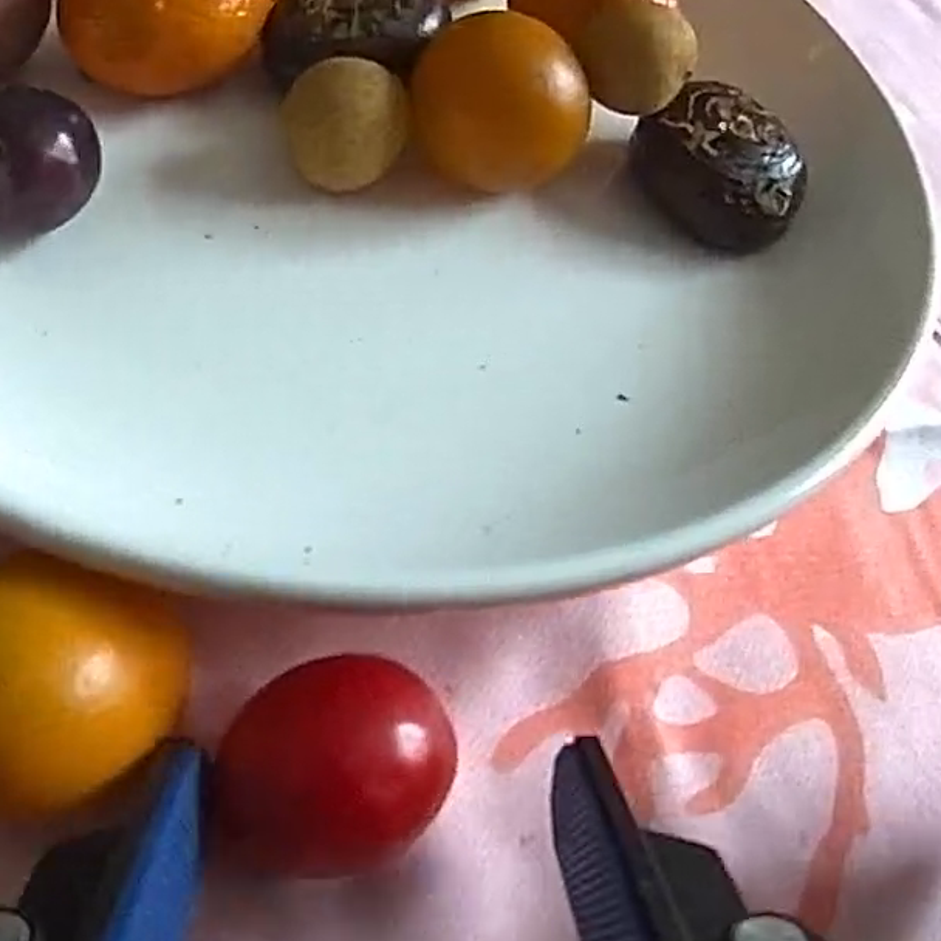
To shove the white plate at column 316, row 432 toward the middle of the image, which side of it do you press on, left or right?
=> Left
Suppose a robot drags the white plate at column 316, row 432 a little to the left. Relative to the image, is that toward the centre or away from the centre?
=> Away from the centre
